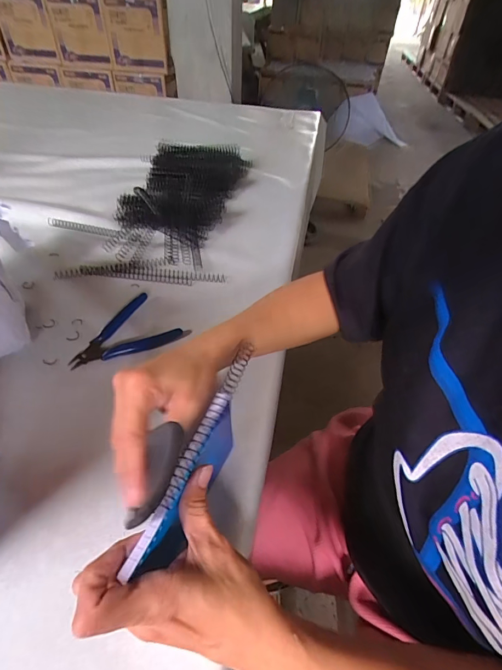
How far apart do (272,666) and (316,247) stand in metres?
2.062

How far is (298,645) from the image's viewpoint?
8.33 inches

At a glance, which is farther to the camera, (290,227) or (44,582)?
(290,227)

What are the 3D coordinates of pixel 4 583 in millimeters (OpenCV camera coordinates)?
(-175, 176, 261)

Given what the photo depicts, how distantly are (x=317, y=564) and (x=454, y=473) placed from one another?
0.256m

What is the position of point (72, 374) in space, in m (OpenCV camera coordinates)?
(-0.192, 0.043, 0.395)

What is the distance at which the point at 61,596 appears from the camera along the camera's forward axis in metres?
0.256

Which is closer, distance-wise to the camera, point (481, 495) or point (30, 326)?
point (481, 495)

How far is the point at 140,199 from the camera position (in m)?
0.595

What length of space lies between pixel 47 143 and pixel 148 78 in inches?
45.62

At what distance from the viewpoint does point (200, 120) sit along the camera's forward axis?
1027 mm

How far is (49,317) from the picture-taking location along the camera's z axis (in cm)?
45.1

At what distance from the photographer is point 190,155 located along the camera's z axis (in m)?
0.732

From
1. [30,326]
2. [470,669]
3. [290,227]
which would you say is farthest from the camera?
[290,227]

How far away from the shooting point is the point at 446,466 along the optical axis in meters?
0.262

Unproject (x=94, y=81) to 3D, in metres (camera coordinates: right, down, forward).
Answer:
(-0.742, -1.202, 1.743)

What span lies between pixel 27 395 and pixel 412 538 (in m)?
0.380

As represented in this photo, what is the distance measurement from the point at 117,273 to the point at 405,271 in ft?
1.256

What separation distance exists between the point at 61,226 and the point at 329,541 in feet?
1.979

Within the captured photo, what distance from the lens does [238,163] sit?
77.0 cm

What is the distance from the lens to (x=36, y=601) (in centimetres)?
25.4

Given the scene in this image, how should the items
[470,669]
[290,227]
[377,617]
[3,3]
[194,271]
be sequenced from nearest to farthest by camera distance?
[470,669], [377,617], [194,271], [290,227], [3,3]

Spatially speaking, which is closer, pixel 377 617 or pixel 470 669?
pixel 470 669
